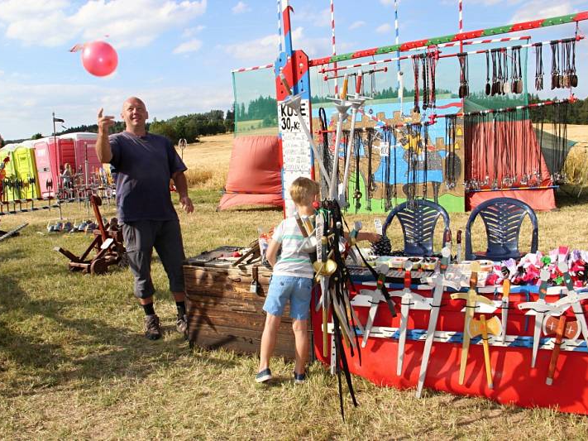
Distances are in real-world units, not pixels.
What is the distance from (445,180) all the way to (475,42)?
3046 millimetres

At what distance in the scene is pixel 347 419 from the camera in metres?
3.01

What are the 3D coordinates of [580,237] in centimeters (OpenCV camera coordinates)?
(402, 24, 755)

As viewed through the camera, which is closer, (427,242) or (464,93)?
(427,242)

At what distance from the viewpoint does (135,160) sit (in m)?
4.10

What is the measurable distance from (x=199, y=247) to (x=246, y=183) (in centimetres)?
429

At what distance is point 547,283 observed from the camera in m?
2.89

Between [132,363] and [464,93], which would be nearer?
[132,363]

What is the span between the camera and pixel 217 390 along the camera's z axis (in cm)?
351

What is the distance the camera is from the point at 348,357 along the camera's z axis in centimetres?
352

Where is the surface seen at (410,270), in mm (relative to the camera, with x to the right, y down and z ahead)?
(724, 313, 3332)

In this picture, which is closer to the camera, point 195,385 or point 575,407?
point 575,407

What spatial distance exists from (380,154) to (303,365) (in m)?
6.16

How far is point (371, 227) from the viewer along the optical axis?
30.1 ft

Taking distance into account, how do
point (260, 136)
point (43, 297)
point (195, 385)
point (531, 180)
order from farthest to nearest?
point (260, 136) > point (531, 180) > point (43, 297) > point (195, 385)

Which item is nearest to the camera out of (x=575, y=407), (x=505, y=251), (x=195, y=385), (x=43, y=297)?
(x=575, y=407)

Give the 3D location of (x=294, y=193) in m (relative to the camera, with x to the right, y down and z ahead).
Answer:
(0.01, -0.16, 3.21)

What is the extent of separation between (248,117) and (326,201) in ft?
30.8

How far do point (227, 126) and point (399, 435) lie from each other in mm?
54301

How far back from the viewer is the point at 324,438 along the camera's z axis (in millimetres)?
2851

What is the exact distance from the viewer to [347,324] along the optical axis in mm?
3284

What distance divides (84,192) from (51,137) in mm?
7949

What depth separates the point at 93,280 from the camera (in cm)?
648
